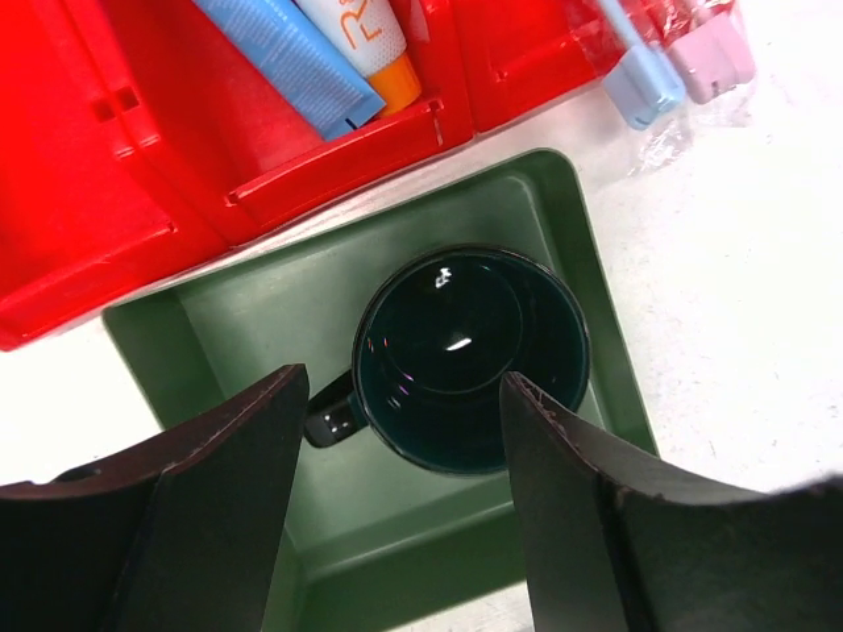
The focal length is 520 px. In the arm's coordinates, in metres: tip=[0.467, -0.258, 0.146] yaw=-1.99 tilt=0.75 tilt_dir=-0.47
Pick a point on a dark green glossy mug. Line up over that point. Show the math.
Dark green glossy mug: at (469, 315)
Going straight down, the gripper lands at: (402, 327)
Offset right in the picture ≈ 0.033 m
Offset up in the picture ≈ 0.006 m
Picture right, in the arm's axes = (cos(yaw), sin(yaw)) = (cos(-1.99), sin(-1.99)) = (-0.407, -0.913)
Picture up, in the arm's axes = (-sin(yaw), cos(yaw)) = (0.913, -0.407)
Move = offset right × picture right + offset up × picture up = 0.033 × (-0.407, -0.913) + 0.006 × (0.913, -0.407) = (-0.008, -0.033) m
Target = tip + move = (0.467, -0.258) + (-0.008, -0.033) = (0.459, -0.291) m
Distance to move = √((-0.008)² + (-0.033)²) = 0.034 m
Already lined up (within 0.02 m)? 0.034 ≥ 0.02, so no
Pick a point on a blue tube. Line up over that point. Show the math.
Blue tube: at (270, 32)
Going straight down, the gripper lands at: (402, 327)
Offset right in the picture ≈ -0.054 m
Offset up in the picture ≈ 0.125 m
Picture right, in the arm's axes = (cos(yaw), sin(yaw)) = (cos(-1.99), sin(-1.99)) = (-0.407, -0.913)
Picture up, in the arm's axes = (-sin(yaw), cos(yaw)) = (0.913, -0.407)
Move = offset right × picture right + offset up × picture up = -0.054 × (-0.407, -0.913) + 0.125 × (0.913, -0.407) = (0.136, -0.002) m
Target = tip + move = (0.467, -0.258) + (0.136, -0.002) = (0.603, -0.260) m
Distance to move = √(0.136² + (-0.002)²) = 0.136 m
Already lined up (within 0.02 m)? 0.136 ≥ 0.02, so no
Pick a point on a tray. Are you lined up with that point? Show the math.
Tray: at (390, 543)
Going straight down, the gripper lands at: (402, 327)
Offset right in the picture ≈ -0.007 m
Offset up in the picture ≈ -0.128 m
Picture right, in the arm's axes = (cos(yaw), sin(yaw)) = (cos(-1.99), sin(-1.99)) = (-0.407, -0.913)
Picture up, in the arm's axes = (-sin(yaw), cos(yaw)) = (0.913, -0.407)
Move = offset right × picture right + offset up × picture up = -0.007 × (-0.407, -0.913) + (-0.128) × (0.913, -0.407) = (-0.114, 0.058) m
Target = tip + move = (0.467, -0.258) + (-0.114, 0.058) = (0.353, -0.200) m
Distance to move = √((-0.114)² + 0.058²) = 0.128 m
Lined up (within 0.02 m)? 0.128 ≥ 0.02, so no
